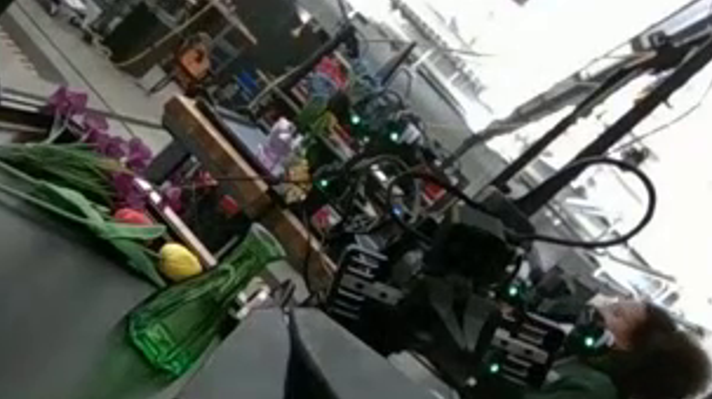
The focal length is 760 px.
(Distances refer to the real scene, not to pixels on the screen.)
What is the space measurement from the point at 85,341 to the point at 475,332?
0.281 meters

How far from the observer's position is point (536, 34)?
15.796 feet

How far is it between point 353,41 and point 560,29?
1.232 metres

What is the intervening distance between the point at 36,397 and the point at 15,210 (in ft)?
0.663

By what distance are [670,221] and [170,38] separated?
3394 millimetres

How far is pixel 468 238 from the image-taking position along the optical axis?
627 millimetres

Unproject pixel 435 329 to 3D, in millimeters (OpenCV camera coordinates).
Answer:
(56, 95, 573)

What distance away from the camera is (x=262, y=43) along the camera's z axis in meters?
5.128

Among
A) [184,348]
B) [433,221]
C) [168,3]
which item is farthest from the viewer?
[168,3]

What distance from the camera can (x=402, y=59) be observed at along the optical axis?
5.007m

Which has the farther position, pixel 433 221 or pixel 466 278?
pixel 433 221

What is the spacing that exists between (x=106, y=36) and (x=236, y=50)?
0.950m

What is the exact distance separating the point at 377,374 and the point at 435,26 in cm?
507.9

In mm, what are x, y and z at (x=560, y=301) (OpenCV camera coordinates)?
(160, 83, 647)

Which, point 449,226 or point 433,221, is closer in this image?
point 449,226

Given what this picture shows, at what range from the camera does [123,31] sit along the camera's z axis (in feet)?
17.018

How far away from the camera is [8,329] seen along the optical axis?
1.409ft

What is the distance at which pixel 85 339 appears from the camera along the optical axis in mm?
498

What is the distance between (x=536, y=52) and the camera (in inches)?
191.33

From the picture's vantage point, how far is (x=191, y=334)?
0.582 m

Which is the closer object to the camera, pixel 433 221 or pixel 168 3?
pixel 433 221

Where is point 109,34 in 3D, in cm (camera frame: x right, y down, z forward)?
(-174.5, -117.6, 519.9)

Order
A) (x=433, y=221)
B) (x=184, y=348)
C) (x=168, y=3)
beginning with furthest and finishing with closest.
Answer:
(x=168, y=3)
(x=433, y=221)
(x=184, y=348)
